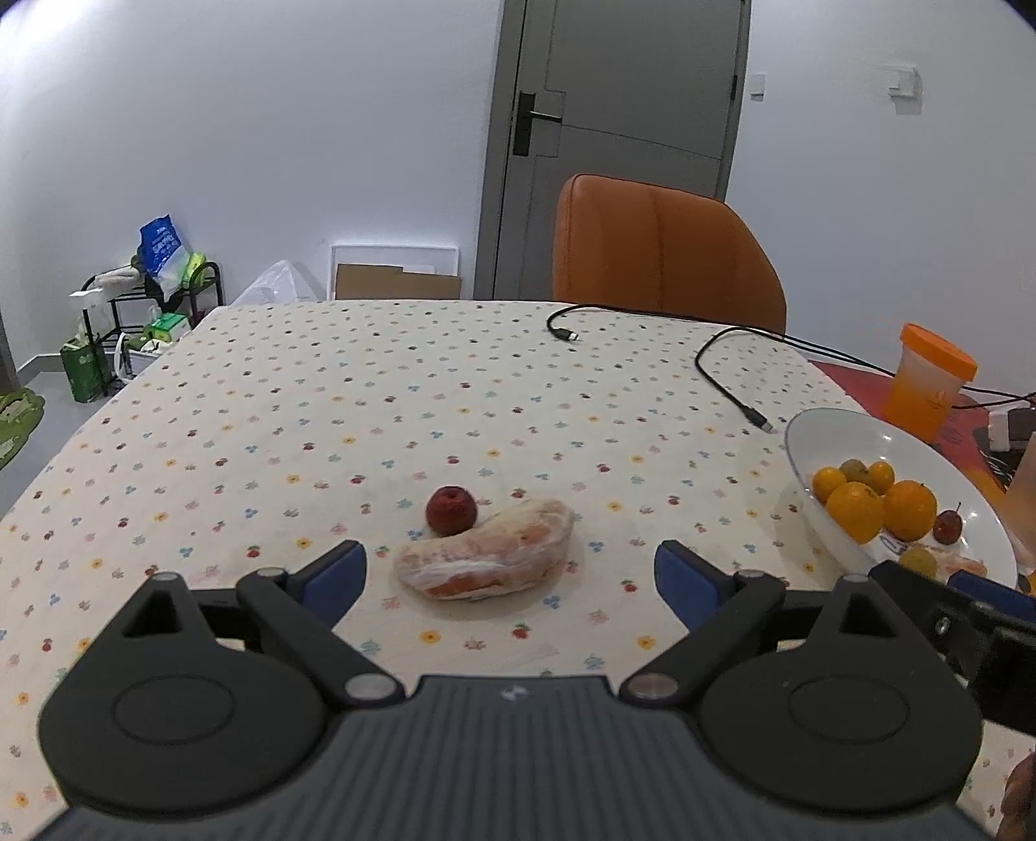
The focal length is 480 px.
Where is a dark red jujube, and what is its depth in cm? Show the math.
Location: (450, 511)
Edges: (424, 515), (477, 505)
Apparent size = √((477 − 424)² + (515 − 505)²) = 54 px
True size ≈ 2.6 cm
Distance from the camera = focal length × true size / apparent size = 480 × 2.6 / 54 = 23.1 cm
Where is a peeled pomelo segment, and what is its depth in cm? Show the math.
Location: (485, 562)
Edges: (409, 588), (574, 528)
Apparent size = √((574 − 409)² + (588 − 528)²) = 176 px
True size ≈ 7.8 cm
Distance from the camera = focal length × true size / apparent size = 480 × 7.8 / 176 = 21.3 cm
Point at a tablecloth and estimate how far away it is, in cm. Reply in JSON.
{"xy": [324, 415], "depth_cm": 30.4}
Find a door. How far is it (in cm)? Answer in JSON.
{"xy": [621, 96], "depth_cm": 131.0}
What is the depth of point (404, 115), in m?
1.307
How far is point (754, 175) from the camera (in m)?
1.305
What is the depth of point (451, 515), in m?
0.222
